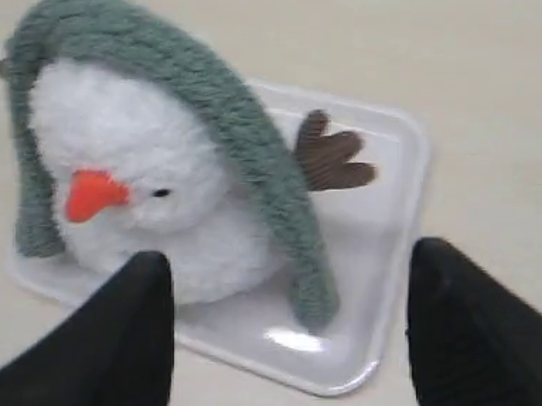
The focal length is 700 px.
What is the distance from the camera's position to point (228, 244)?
14.54 inches

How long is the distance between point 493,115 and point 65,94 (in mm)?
293

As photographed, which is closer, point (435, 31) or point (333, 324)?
point (333, 324)

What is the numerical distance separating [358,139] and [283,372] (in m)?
0.15

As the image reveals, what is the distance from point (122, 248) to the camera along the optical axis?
1.224ft

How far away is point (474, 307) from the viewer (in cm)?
9.3

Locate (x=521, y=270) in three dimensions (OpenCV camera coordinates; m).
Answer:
(0.149, 0.040, 0.427)

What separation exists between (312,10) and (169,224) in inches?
10.75

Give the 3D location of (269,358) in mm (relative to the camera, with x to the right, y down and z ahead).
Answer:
(-1, 92, 430)

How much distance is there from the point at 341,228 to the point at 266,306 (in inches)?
2.73

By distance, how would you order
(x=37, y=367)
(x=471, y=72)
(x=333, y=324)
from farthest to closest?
1. (x=471, y=72)
2. (x=333, y=324)
3. (x=37, y=367)

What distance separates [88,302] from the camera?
9.8cm

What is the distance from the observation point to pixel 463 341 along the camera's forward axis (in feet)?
0.31

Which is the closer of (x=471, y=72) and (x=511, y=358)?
(x=511, y=358)

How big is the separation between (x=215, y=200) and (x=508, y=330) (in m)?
0.26

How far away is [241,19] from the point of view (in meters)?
0.55

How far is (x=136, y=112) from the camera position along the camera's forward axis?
0.30 m

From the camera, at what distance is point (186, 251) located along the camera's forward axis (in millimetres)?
365

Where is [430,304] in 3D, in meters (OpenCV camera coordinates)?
(0.024, 0.015, 0.107)

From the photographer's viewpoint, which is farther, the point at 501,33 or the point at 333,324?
the point at 501,33

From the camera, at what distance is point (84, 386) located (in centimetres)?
7.5

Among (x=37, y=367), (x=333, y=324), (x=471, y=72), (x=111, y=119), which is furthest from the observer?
(x=471, y=72)

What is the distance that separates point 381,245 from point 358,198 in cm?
3.5
